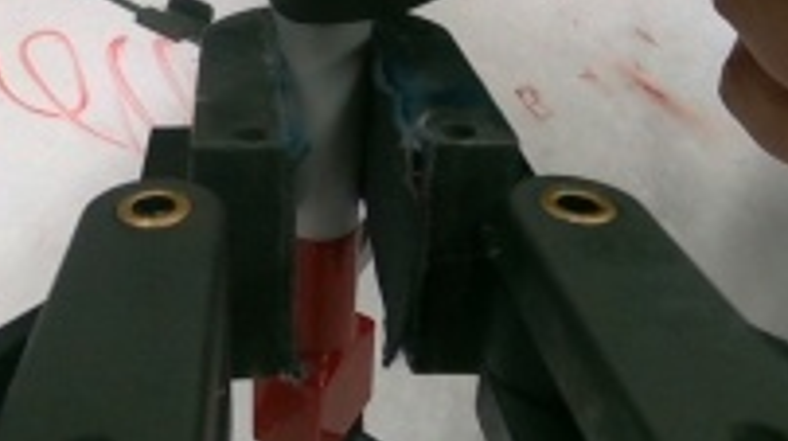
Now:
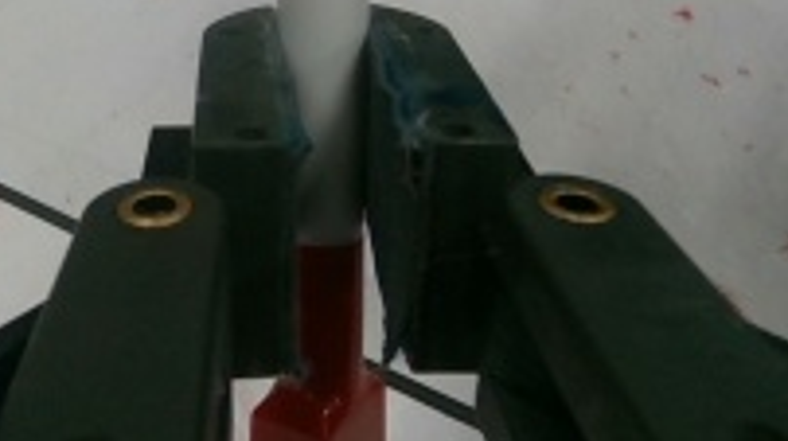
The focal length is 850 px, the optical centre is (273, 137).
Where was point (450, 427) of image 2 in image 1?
hidden
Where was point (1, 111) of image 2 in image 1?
out of view
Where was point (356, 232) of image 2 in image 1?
on the gripper
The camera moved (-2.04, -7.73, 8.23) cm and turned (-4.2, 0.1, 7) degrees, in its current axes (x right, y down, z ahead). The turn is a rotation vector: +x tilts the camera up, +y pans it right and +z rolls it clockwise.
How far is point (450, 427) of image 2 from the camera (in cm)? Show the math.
In image 1: hidden, so can't triangulate
Depth ~ 15.4 cm
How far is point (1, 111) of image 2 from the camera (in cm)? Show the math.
In image 1: out of view, so can't triangulate
Depth ~ 20.6 cm
